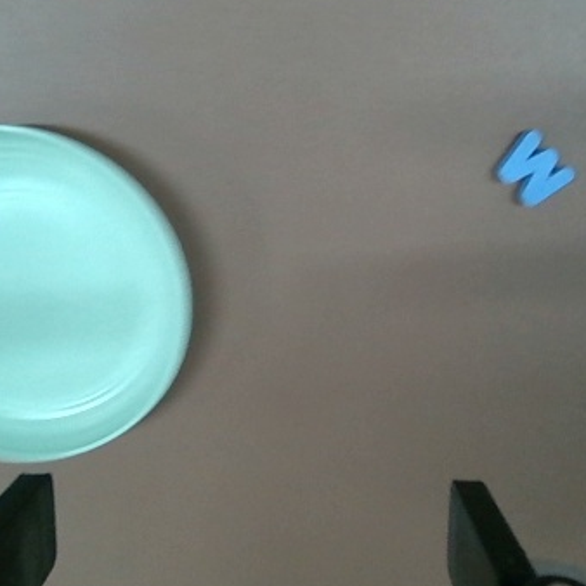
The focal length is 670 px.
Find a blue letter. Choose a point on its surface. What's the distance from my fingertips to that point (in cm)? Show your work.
Where the fingertips would meet: at (252, 513), depth ≈ 16.4 cm
Blue letter: at (526, 163), depth ≈ 38.6 cm
Forward = object depth - fingertip depth = 38.6 - 16.4 = 22.2 cm
Right of the fingertips ≈ 14.4 cm
Down from the fingertips ≈ -11.7 cm
Total distance = sqrt(forward^2 + right^2 + down^2) = sqrt(22.2^2 + 14.4^2 + (-11.7)^2) = 28.9 cm
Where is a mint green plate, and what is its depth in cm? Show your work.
Pixel: (6, 278)
Opposite edges: (7, 127), (7, 460)
Size in pixels = 460 - 127 = 333 px
True size ≈ 19.8 cm
Distance from the camera = focal length * true size / size in pixels = 670 * 19.8 / 333 = 39.8 cm
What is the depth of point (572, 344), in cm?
42.4
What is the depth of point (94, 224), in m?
0.39
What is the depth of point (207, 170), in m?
0.39
